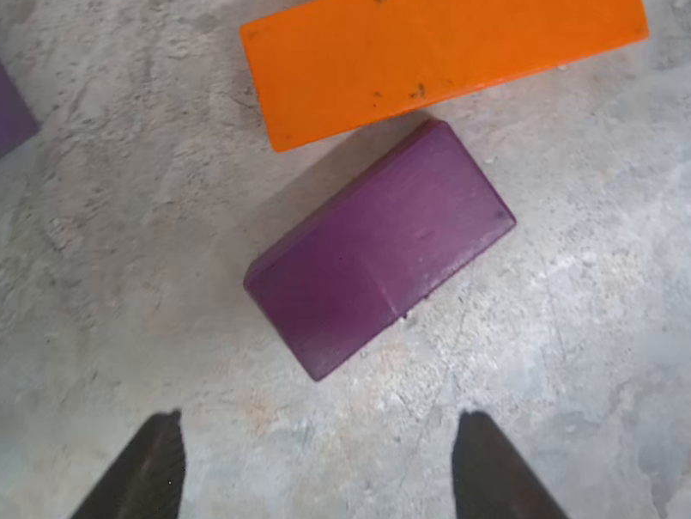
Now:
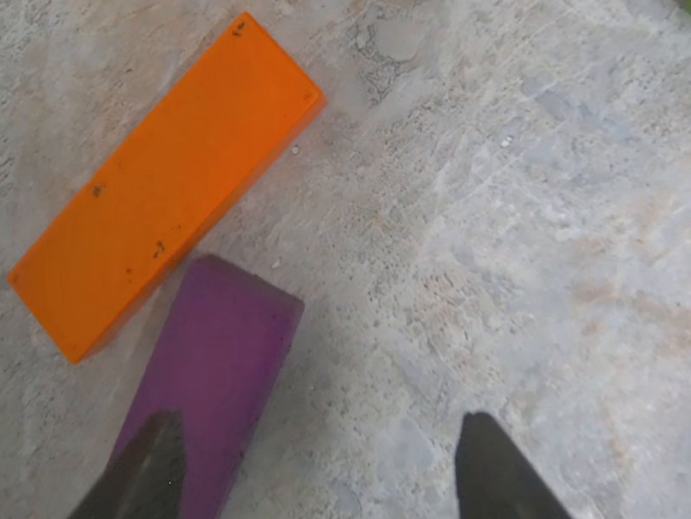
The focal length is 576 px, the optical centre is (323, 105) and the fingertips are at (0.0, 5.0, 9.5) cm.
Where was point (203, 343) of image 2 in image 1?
[418, 202]
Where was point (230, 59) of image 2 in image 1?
out of view
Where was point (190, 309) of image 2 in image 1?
[417, 166]
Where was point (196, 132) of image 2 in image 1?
out of view
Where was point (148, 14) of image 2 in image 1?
out of view
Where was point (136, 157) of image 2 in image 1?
out of view
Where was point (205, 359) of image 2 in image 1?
[412, 217]
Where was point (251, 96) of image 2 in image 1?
out of view
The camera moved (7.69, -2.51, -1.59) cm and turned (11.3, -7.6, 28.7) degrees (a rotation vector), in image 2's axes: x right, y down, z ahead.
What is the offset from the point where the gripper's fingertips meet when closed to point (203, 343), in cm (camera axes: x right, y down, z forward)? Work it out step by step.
Match in image 1: (418, 202)
Lens distortion: small
Corrected for the turn = (418, 202) rotated by (-11.3, 7.6, -28.7) degrees = (570, 242)
Parallax in x = 570 - 203 = 367 px
Pixels from centre = 570 - 323 = 247 px
Depth = (focal length · move right - pixels from centre · move ahead) / parallax = (576 · 7.69 - 247 · (-1.59)) / 367 = (4429.44 - (-392.73)) / 367 = 4822.17 / 367 = 13.1 cm
Right of the camera ≈ -2.7 cm
Down from the camera ≈ 5.0 cm
Offset = (right, down, depth) - fingertips = (-2.7, 5.0, 13.1) - (0.0, 5.0, 9.5) = (-2.7, 0.0, 3.6) cm
Between the fingers? no
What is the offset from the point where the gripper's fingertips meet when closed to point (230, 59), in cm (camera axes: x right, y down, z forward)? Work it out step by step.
Match in image 1: out of view, so can't triangulate
Estimated depth ≈ 13.8 cm
Right of the camera = (x - centre x) · depth / focal length = (230 - 323) · 13.8 / 576 = -2.2 cm
Down from the camera = (y - centre y) · depth / focal length = (59 - 105) · 13.8 / 576 = -1.1 cm
Offset = (right, down, depth) - fingertips = (-2.2, -1.1, 13.8) - (0.0, 5.0, 9.5) = (-2.2, -6.1, 4.3) cm
Between the fingers? no
